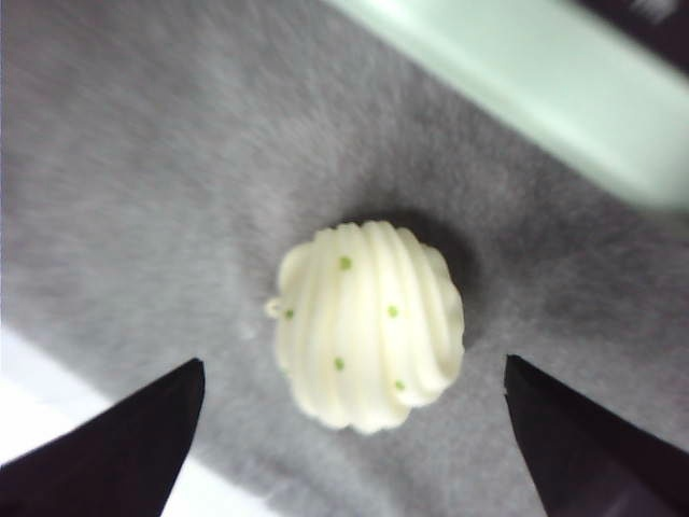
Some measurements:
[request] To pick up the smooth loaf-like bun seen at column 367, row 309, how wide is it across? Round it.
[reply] Approximately 5 centimeters.
